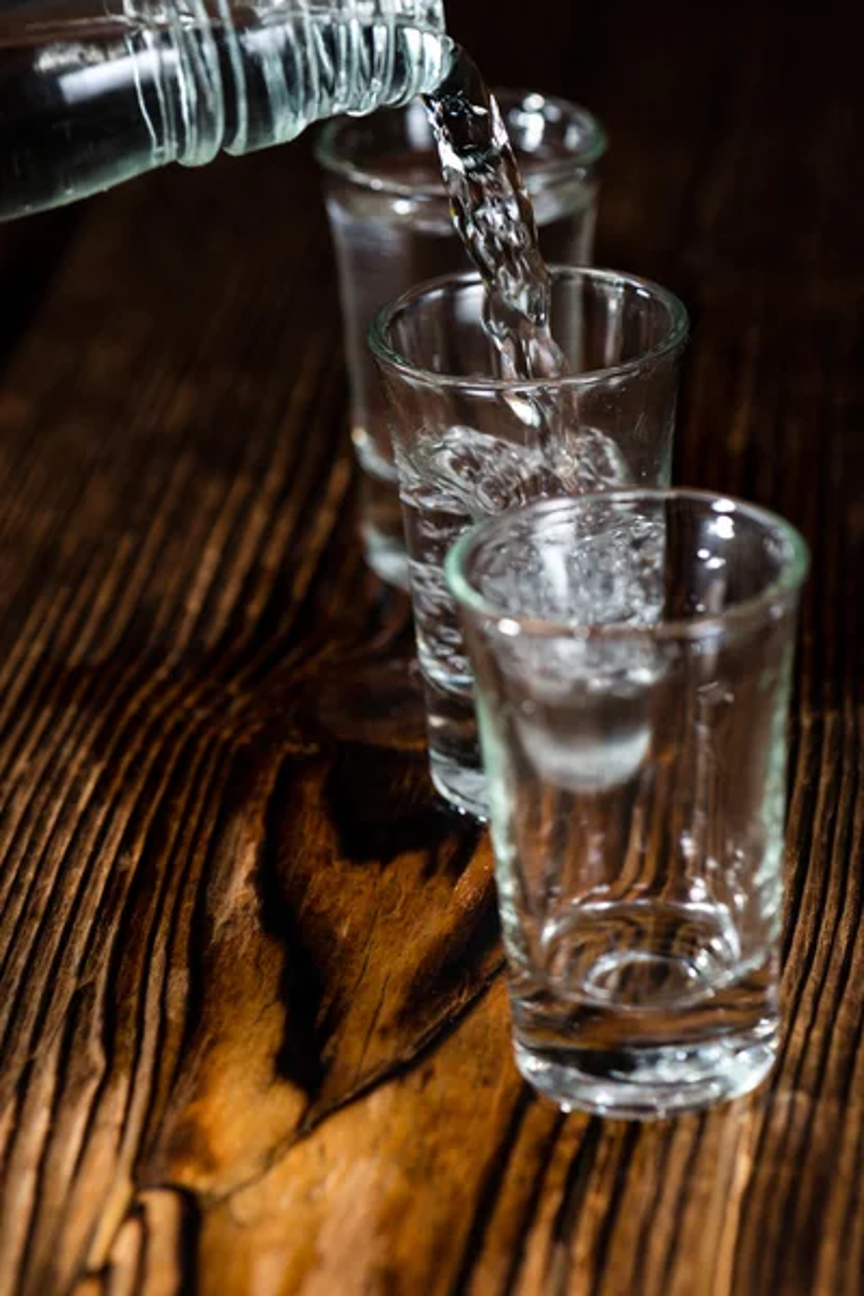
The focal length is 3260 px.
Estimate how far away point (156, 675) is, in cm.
56.6
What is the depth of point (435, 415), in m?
0.479
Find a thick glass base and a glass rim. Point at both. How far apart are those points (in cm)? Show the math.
Thick glass base: at (651, 1074), depth ≈ 42.6 cm
Glass rim: at (627, 629), depth ≈ 40.0 cm
Gap across the image ≈ 5.8 cm
Depth gap = 42.6 - 40.0 = 2.6 cm
Straight-line distance = √(gap across the image² + depth gap²) = √(5.8² + 2.6²) = 6.4 cm
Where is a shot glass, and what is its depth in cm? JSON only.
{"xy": [638, 785], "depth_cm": 41.6}
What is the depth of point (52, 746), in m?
0.538
